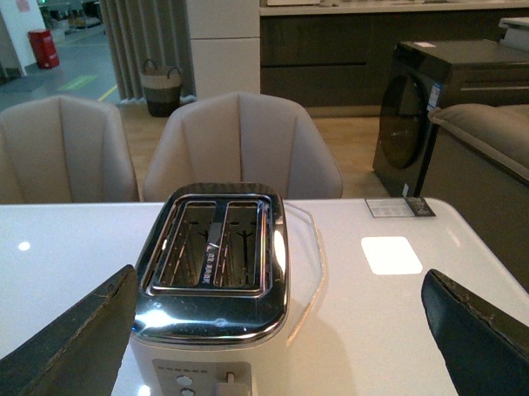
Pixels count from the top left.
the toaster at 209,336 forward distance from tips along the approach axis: 4.2 inches
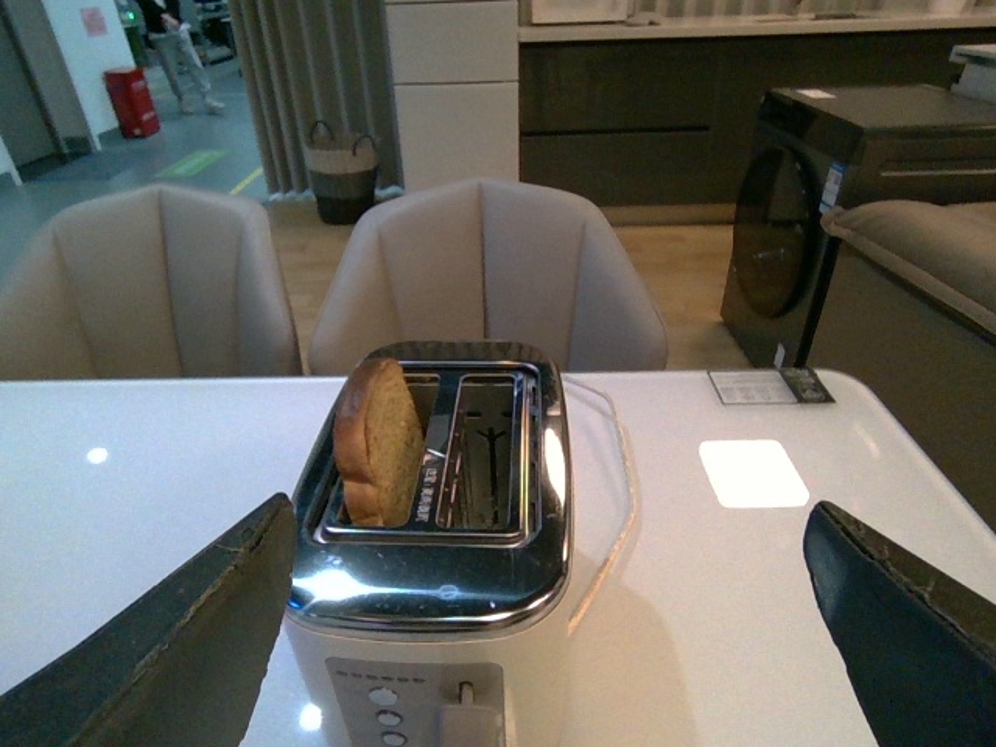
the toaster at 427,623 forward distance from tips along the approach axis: 4.1 inches
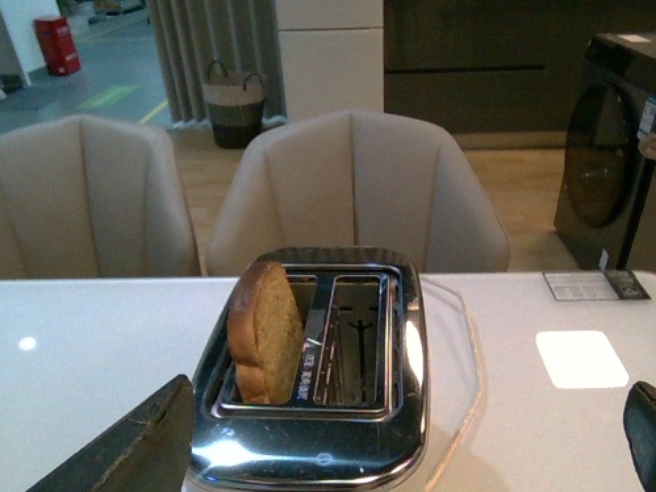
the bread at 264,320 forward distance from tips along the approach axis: 8.1 inches
